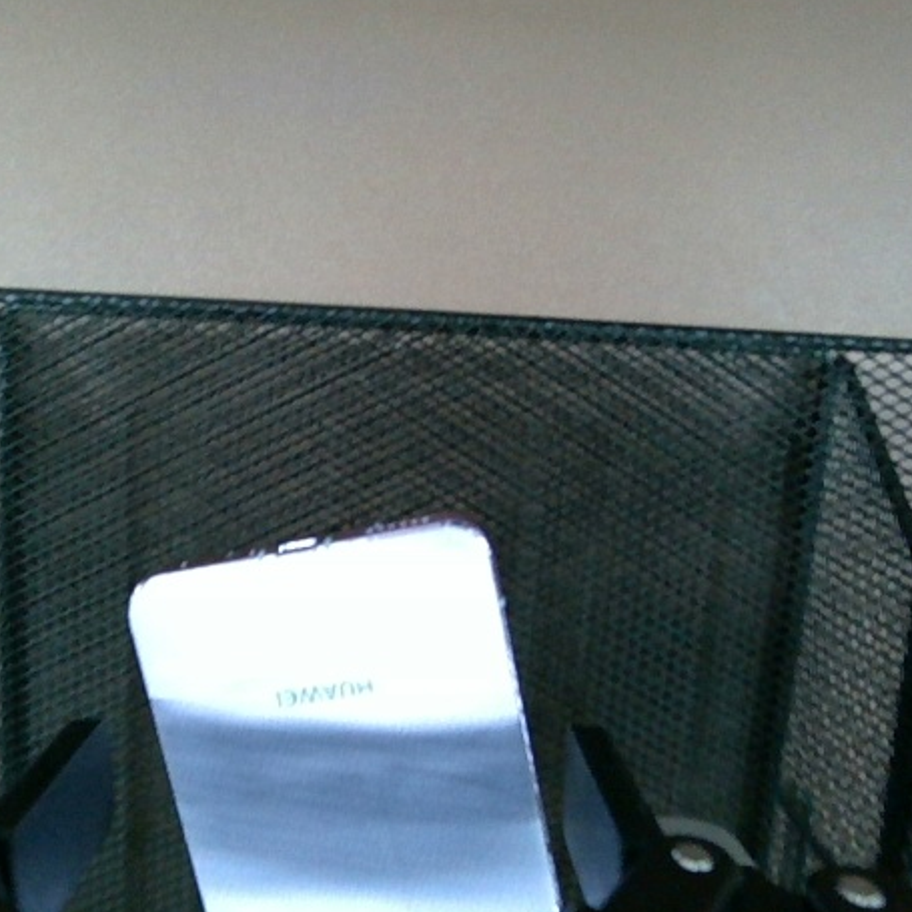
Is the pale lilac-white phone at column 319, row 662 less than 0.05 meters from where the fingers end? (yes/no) yes
